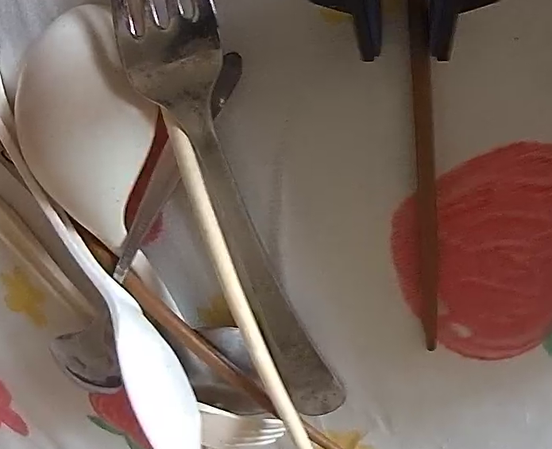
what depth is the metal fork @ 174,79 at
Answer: 12.2 cm
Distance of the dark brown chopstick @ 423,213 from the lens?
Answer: 14.0 cm
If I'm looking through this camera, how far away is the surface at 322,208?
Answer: 14.5 cm
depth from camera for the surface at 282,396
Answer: 14.8 cm
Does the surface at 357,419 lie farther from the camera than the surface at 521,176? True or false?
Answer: True
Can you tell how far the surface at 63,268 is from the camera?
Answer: 17.3 cm
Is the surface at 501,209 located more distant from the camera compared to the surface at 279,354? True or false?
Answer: False
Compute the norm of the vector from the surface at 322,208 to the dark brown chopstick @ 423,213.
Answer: 3.0 cm
